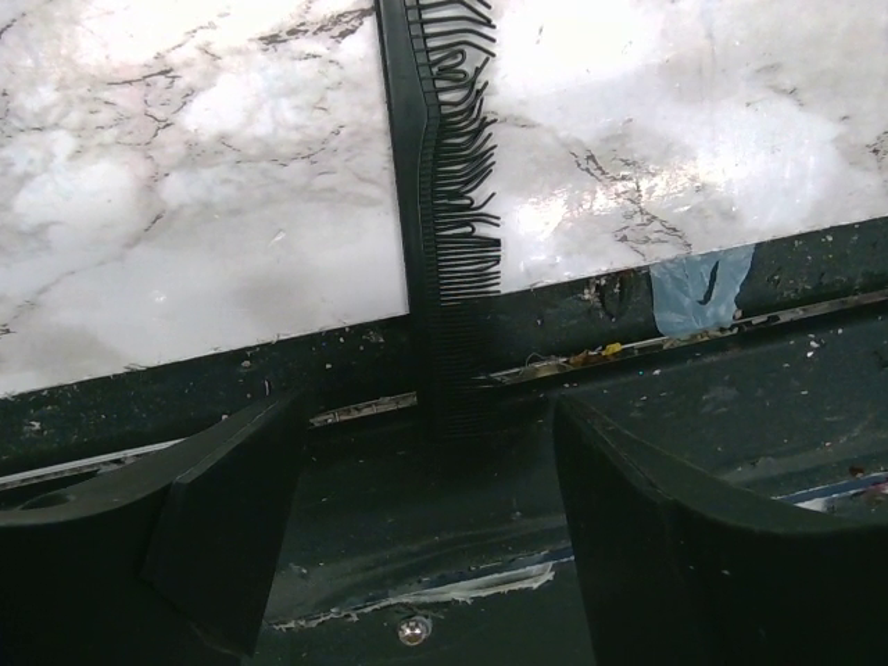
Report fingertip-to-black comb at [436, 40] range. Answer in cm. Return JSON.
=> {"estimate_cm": 9.0}
